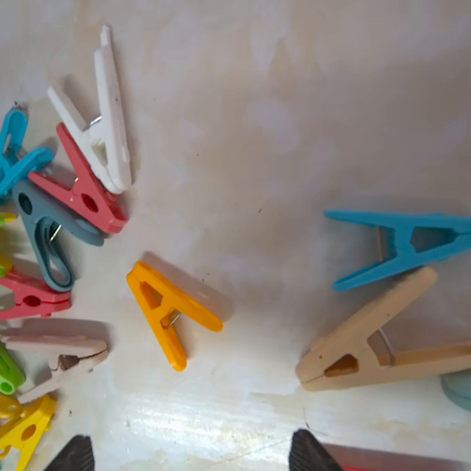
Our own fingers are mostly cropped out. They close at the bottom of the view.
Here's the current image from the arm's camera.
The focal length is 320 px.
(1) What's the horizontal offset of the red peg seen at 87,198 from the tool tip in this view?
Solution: 2.1 in to the left
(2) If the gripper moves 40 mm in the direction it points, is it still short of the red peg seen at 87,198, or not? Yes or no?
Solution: yes
